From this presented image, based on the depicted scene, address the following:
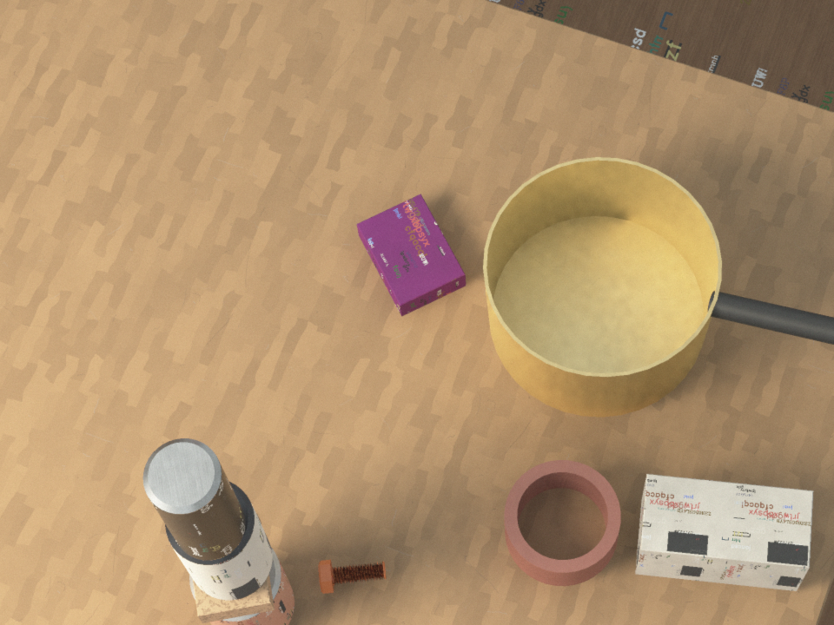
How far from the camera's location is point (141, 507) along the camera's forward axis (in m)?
1.74

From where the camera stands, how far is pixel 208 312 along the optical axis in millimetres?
1807

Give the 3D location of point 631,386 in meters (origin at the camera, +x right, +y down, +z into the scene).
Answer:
(0.180, 0.062, 1.679)

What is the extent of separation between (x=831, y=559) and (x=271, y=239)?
22.59 inches

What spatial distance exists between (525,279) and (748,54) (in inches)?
46.43

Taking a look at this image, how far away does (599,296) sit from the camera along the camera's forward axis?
5.871ft

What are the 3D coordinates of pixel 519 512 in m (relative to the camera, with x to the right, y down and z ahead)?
(0.087, 0.171, 1.708)

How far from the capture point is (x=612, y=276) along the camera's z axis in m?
1.80

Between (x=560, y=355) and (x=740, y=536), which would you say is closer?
(x=740, y=536)

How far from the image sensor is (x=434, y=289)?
177.5 cm

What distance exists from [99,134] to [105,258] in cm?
12.6

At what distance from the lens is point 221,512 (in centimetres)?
137.3

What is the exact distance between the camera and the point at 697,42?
2.88 meters

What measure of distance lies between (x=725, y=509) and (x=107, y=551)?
1.742ft

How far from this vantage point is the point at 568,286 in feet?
5.89

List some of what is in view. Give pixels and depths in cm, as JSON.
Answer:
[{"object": "can", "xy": [195, 498], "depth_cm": 133.4}, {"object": "pot", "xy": [611, 287], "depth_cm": 179.2}]

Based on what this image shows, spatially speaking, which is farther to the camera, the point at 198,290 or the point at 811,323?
the point at 198,290
